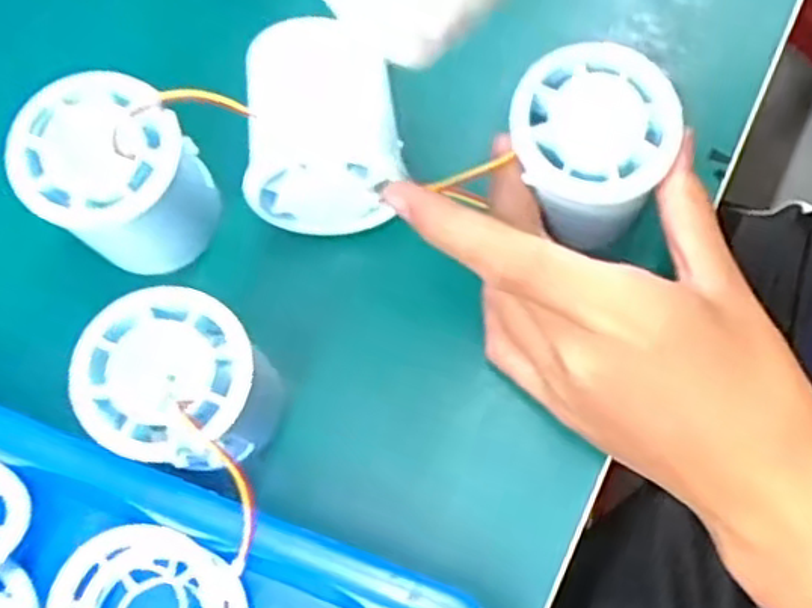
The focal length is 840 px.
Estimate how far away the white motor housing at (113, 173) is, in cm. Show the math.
Edge pixels: (22, 105), (216, 229)
True size ≈ 8.3 cm
Size in the image = sqrt((216 - 22)^2 + (229 - 105)^2) = 230 px
Depth = focal length * true size / size in the image = 840 * 8.3 / 230 = 30.3 cm
